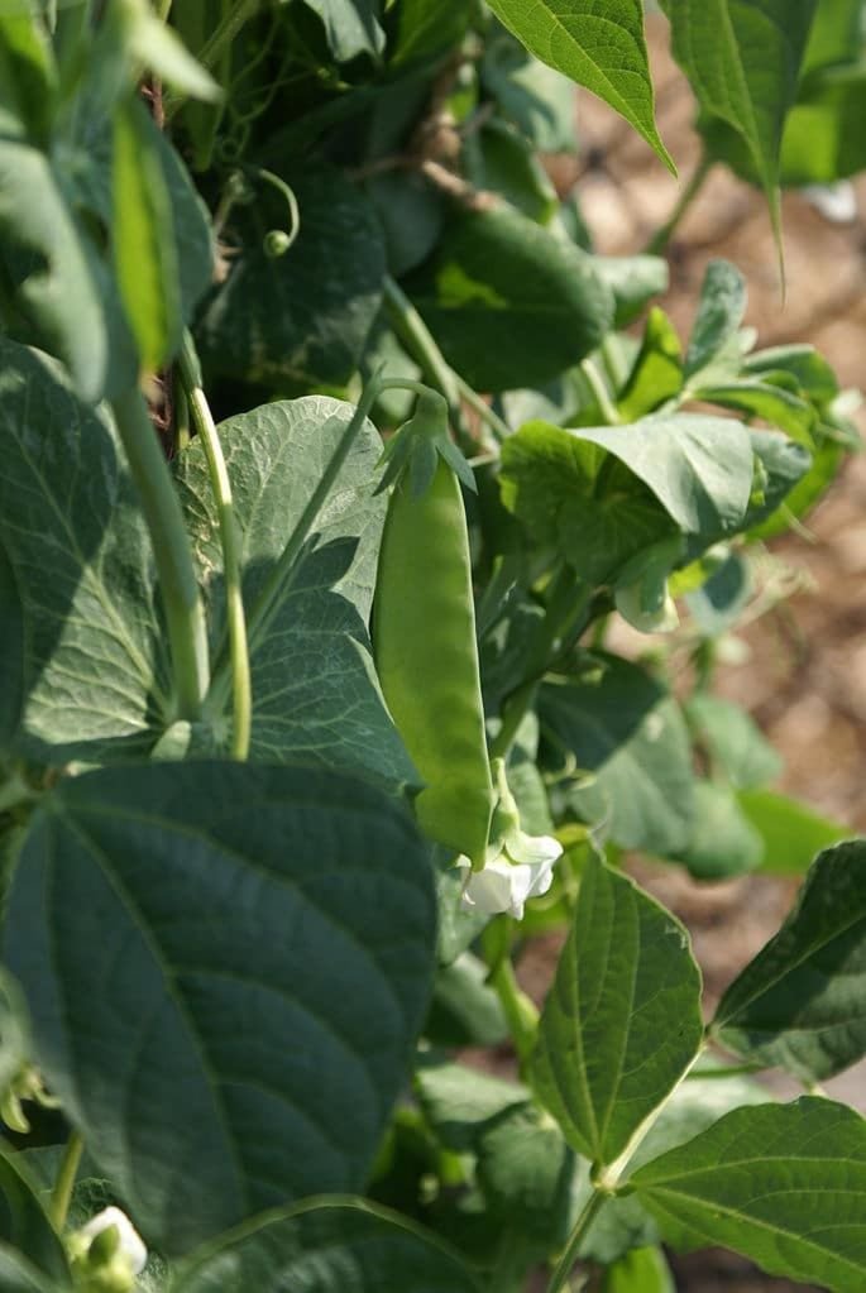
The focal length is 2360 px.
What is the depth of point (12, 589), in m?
0.376
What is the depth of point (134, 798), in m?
0.339
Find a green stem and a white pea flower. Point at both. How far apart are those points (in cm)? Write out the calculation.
Green stem: pixel (226, 545), depth ~ 38.1 cm
White pea flower: pixel (510, 862), depth ~ 42.4 cm
Difference in the image plane ~ 7.3 cm
Depth difference = 42.4 - 38.1 = 4.3 cm
Total distance = sqrt(difference in the image plane**2 + depth difference**2) = sqrt(7.3**2 + 4.3**2) = 8.5 cm
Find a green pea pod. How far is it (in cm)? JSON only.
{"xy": [431, 641], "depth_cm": 39.2}
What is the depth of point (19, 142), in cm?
32.4
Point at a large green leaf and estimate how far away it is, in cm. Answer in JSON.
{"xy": [316, 589], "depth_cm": 39.8}
